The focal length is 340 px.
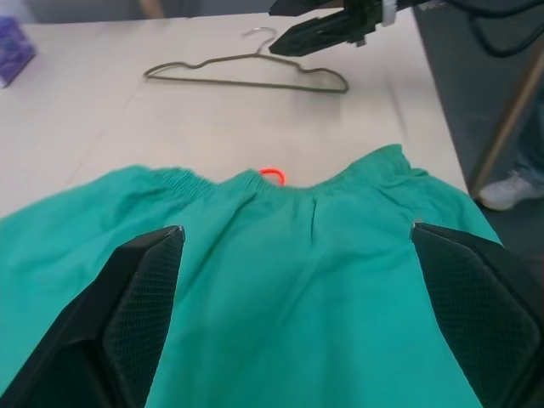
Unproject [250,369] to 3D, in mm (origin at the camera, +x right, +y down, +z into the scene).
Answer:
(-13, 96, 194)

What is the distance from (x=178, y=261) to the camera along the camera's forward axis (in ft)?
0.333

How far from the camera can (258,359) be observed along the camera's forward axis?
0.647 feet

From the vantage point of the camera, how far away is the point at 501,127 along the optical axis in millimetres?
760

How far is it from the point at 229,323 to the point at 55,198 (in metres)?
0.189

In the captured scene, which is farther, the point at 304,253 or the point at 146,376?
the point at 304,253

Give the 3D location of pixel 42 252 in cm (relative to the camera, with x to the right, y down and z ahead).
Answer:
(-17.8, 3.6, 25.6)

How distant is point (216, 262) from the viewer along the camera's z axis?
236 mm

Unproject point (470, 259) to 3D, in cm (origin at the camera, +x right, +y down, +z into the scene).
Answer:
(4.5, 1.2, 7.4)

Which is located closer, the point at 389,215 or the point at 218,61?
the point at 389,215

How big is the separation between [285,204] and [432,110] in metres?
0.202

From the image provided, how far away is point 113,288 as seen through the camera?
0.066 m

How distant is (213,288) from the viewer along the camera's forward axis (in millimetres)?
223

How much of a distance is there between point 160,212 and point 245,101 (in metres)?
0.193

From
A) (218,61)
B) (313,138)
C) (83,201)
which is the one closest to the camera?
(83,201)

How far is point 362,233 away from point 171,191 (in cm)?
15.9

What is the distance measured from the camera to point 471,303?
74 mm

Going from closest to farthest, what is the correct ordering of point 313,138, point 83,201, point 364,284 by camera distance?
point 364,284 < point 83,201 < point 313,138

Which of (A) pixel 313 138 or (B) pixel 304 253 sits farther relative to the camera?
(A) pixel 313 138

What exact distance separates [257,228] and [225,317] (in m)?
0.070

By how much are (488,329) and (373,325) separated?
0.145 metres

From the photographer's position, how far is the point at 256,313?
0.213 meters

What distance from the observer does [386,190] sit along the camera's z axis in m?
0.260
